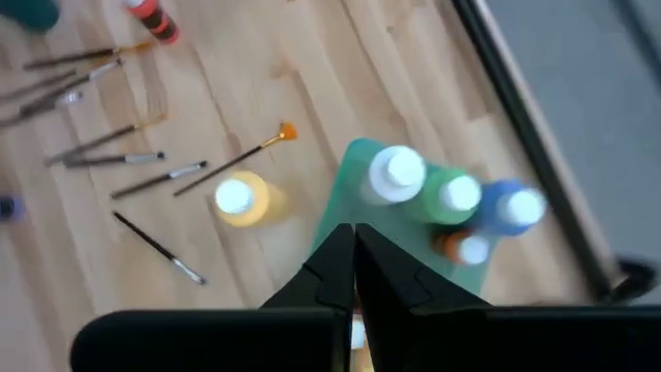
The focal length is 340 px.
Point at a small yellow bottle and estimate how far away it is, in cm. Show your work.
Location: (251, 202)
Edge pixels: (244, 171), (256, 223)
Size in pixels = √((256 - 244)² + (223 - 171)²) = 53 px
Physical size ≈ 4.8 cm
Distance = focal length · physical size / size in pixels = 340 · 4.8 / 53 = 30.8 cm
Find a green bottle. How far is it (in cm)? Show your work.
Location: (444, 206)
Edge pixels: (418, 193), (480, 199)
Size in pixels = √((480 - 418)² + (199 - 193)²) = 62 px
Physical size ≈ 5.2 cm
Distance = focal length · physical size / size in pixels = 340 · 5.2 / 62 = 28.5 cm
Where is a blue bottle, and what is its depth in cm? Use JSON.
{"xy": [512, 203], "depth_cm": 26.3}
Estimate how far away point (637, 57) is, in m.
1.324
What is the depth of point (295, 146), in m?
0.441
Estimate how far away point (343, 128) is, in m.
0.442
